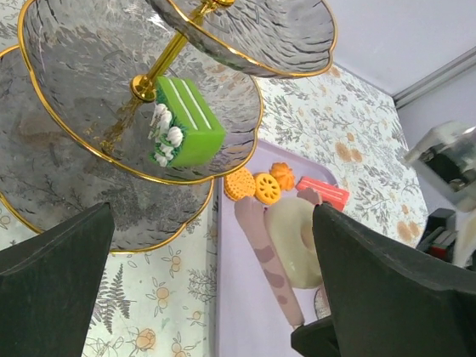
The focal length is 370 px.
Question: Not the length, the width: how wide is the green cake? Roughly is fine. Tell me briefly.
Answer: 2 inches wide.

Question: The green cake at (186, 132) and the tray at (253, 328): distance? Roughly is fine. Tell me briefly.
Answer: I get 10 inches.

Question: depth from camera for the tray at (253, 328)
Roughly is fine. Tell me briefly.
Answer: 16 inches or so.

Question: What distance separates the green cake from the camera? Roughly is fine. Tell me briefly.
Answer: The depth is 9 inches.

